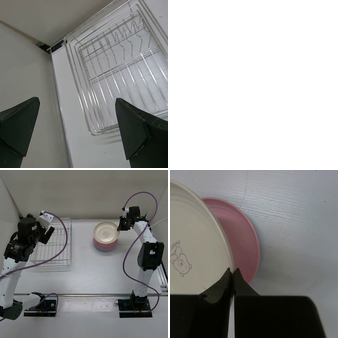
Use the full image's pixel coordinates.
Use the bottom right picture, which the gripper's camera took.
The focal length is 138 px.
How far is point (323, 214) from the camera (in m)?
0.238
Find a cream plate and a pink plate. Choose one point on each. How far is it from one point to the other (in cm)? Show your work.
Cream plate: pixel (173, 239), depth: about 18.0 cm
Pink plate: pixel (245, 239), depth: about 26.8 cm
Gap in the image plane: about 9.8 cm
Depth gap = 26.8 - 18.0 = 8.8 cm
Distance = sqrt(gap in the image plane^2 + depth gap^2) = sqrt(9.8^2 + 8.8^2) = 13.2 cm
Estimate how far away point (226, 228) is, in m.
0.275
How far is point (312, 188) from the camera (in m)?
0.236
